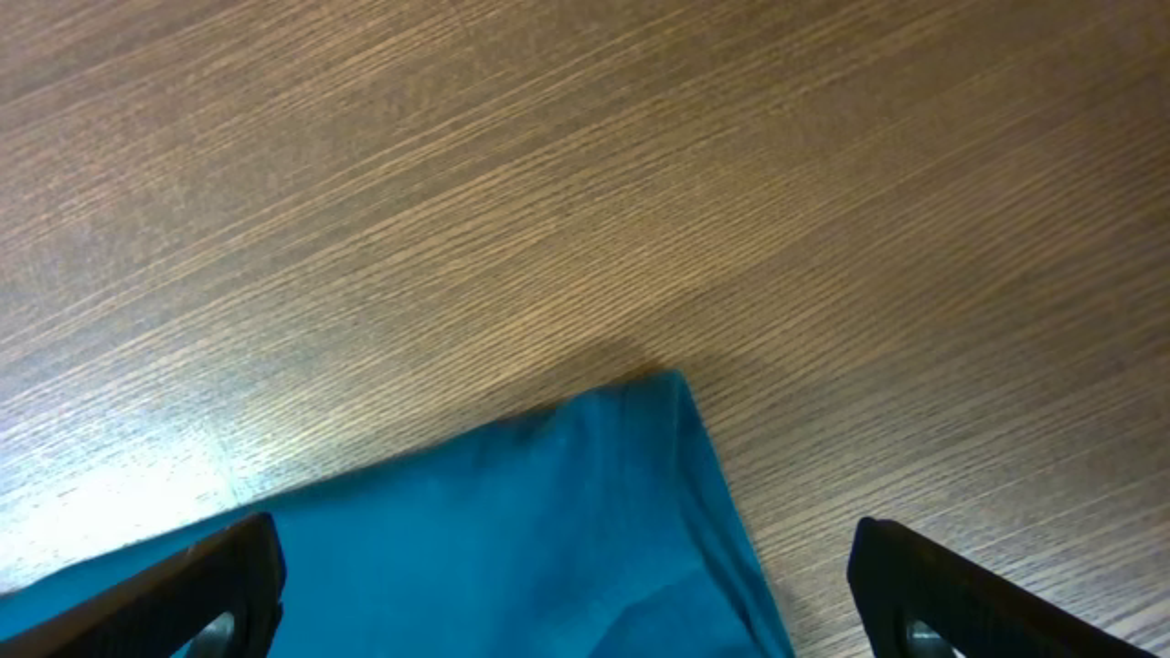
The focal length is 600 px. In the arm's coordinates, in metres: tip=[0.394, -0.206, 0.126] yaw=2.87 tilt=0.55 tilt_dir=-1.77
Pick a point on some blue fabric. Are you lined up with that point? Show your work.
Blue fabric: at (542, 540)
Where the gripper would land: (596, 458)
Error right in the picture ≈ -0.021 m
Error up in the picture ≈ -0.032 m
Picture right, in the arm's axes = (cos(yaw), sin(yaw)) = (cos(2.87), sin(2.87)) = (-0.963, 0.268)
Picture up, in the arm's axes = (-sin(yaw), cos(yaw)) = (-0.268, -0.963)
Move = error right * picture right + error up * picture up = -0.021 * (-0.963, 0.268) + (-0.032) * (-0.268, -0.963) = (0.029, 0.025) m
Goal = tip + move = (0.394, -0.206) + (0.029, 0.025) = (0.423, -0.181) m
Length of the move = sqrt(0.029^2 + 0.025^2) = 0.038 m
Lined up (within 0.02 m)? 0.038 >= 0.02, so no
